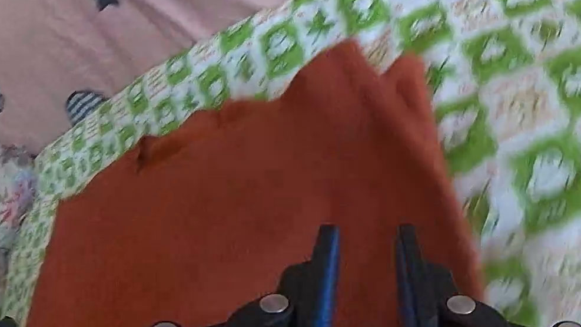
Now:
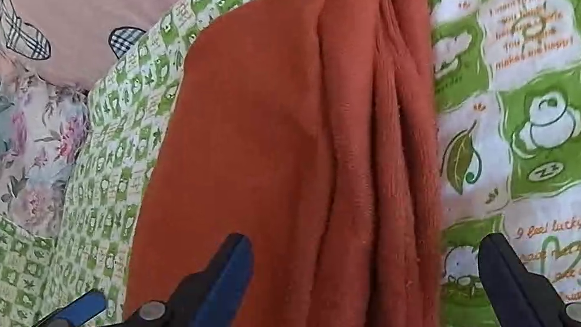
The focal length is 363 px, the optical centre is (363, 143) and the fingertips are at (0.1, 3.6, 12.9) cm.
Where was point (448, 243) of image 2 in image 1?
[484, 279]
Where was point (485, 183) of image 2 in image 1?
[503, 228]
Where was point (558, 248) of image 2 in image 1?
[573, 266]
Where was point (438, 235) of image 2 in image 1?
[475, 274]
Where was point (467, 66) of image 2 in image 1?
[474, 138]
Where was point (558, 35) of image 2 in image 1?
[548, 110]
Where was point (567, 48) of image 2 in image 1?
[555, 119]
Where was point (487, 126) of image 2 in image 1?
[499, 185]
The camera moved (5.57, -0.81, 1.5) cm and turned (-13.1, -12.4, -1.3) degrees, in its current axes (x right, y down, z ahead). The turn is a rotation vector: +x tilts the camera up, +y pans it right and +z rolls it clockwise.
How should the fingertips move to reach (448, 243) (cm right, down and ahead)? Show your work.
In image 1: (484, 279)
Lens distortion: large, but it mostly cancels out here
With the camera's turn undone = (484, 279) rotated by (13.1, 12.4, 1.3) degrees = (567, 202)
Disparity in x = 567 - 448 = 119 px
Pixels from centre = 567 - 363 = 204 px
Depth = (focal length * move right - pixels from centre * move ahead) / disparity = (363 * 5.57 - 204 * 1.5) / 119 = (2021.91 - 306) / 119 = 1715.91 / 119 = 14.4 cm
Right of the camera ~ 3.5 cm
Down from the camera ~ 4.2 cm
From the fingertips = (right, down, depth) - fingertips = (3.5, 4.2, 14.4) - (0.1, 3.6, 12.9) = (3.4, 0.6, 1.5) cm
Between the fingers? maybe
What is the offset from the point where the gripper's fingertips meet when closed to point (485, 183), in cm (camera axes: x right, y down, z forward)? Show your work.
In image 1: (503, 228)
Lens distortion: large, but it mostly cancels out here
With the camera's turn undone = (503, 228) rotated by (13.1, 12.4, 1.3) degrees = (596, 152)
Disparity in x = 596 - 485 = 111 px
Pixels from centre = 596 - 363 = 233 px
Depth = (focal length * move right - pixels from centre * move ahead) / disparity = (363 * 5.57 - 233 * 1.5) / 111 = (2021.91 - 349.5) / 111 = 1672.41 / 111 = 15.1 cm
Right of the camera ~ 5.3 cm
Down from the camera ~ 1.7 cm
From the fingertips = (right, down, depth) - fingertips = (5.3, 1.7, 15.1) - (0.1, 3.6, 12.9) = (5.2, -1.9, 2.2) cm
Between the fingers? no
